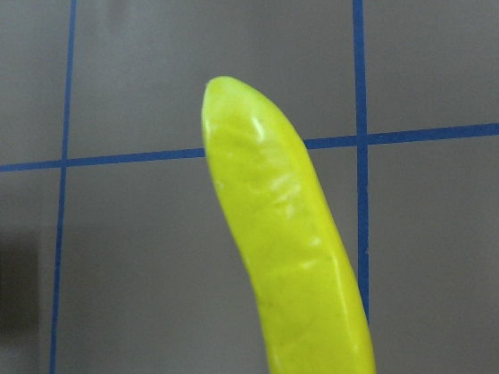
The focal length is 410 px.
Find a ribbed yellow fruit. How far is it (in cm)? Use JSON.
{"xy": [264, 178], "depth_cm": 14.0}
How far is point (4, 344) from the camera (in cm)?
56.3
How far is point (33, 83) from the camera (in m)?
0.585
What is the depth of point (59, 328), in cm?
52.5
